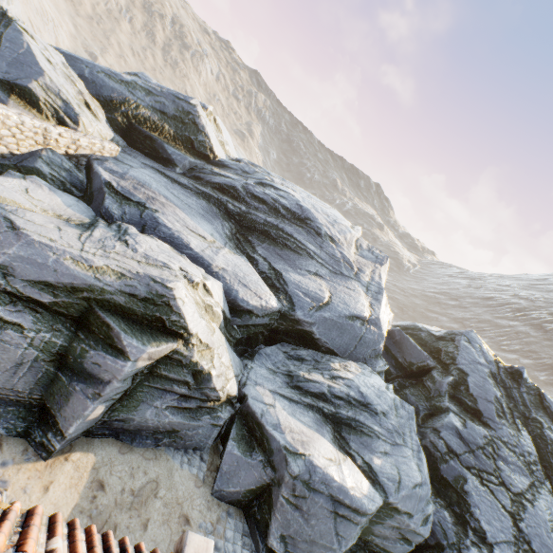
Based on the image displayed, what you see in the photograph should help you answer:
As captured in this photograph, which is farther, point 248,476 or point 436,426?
point 436,426

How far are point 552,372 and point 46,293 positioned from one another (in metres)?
83.4

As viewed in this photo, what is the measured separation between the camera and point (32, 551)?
239 cm

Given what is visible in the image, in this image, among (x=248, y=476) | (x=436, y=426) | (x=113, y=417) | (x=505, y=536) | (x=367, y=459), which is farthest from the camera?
(x=436, y=426)

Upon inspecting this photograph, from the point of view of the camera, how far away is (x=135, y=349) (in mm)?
6001

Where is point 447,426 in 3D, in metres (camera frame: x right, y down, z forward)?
(6.81, 5.96, 11.92)

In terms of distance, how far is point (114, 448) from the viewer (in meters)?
6.90

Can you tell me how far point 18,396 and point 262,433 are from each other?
17.5 feet

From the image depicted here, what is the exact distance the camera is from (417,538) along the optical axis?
8.70 metres

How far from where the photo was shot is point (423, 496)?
8.82 metres

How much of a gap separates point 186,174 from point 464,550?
1881 cm

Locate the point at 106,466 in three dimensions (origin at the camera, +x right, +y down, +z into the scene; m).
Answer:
(-3.57, 4.00, 6.53)

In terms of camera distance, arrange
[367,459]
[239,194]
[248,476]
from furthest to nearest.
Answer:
[239,194] > [367,459] > [248,476]

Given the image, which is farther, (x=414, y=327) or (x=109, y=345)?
(x=414, y=327)

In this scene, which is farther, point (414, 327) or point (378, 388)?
point (414, 327)

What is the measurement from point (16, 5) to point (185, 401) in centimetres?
2654

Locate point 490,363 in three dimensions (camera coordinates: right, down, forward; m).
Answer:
(10.79, 4.38, 14.98)

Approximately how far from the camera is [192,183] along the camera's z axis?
1515 centimetres

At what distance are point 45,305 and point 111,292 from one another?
1.10 metres

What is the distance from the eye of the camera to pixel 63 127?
11.1m

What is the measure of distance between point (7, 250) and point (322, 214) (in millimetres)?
15057

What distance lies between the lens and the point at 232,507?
765 centimetres

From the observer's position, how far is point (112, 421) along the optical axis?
6847 millimetres
